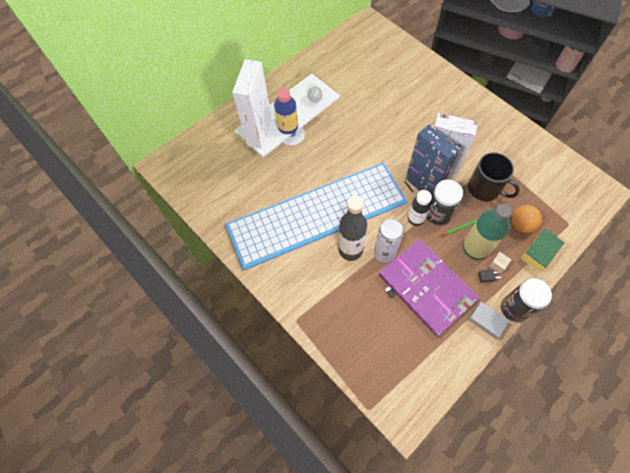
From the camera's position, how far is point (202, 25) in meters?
1.04

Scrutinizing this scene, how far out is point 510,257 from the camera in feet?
3.42

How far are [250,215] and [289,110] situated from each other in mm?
266

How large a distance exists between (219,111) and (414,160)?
567mm

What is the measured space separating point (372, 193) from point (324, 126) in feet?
0.83

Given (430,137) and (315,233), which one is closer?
(430,137)

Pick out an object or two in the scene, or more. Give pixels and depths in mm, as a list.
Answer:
- can (526, 300): 877 mm
- bottle (487, 233): 924 mm
- box (252, 102): 951 mm

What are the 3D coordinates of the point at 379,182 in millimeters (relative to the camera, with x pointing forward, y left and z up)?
(1124, -165, 136)

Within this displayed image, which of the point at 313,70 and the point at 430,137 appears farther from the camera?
the point at 313,70

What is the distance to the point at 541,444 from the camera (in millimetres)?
1520

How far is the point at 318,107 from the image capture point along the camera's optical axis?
3.732 ft

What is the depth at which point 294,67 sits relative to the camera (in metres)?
1.32

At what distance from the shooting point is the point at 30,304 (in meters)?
1.80

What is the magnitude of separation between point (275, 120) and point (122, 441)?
4.054ft

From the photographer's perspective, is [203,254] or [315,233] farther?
[203,254]

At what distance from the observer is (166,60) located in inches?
40.88

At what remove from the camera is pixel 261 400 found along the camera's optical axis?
384 millimetres

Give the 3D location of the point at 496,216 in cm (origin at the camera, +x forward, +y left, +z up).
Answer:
(89.2, -37.2, 4.1)
